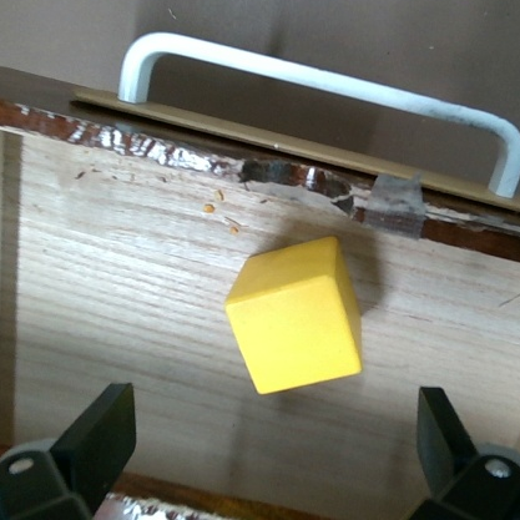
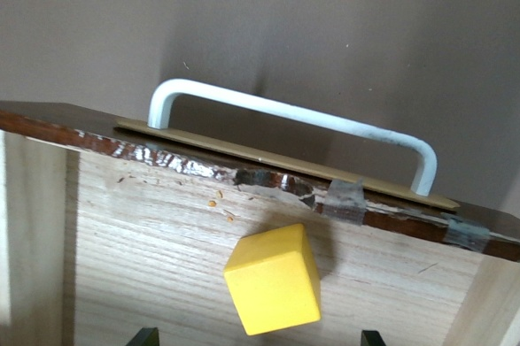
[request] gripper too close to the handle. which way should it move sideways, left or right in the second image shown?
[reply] right
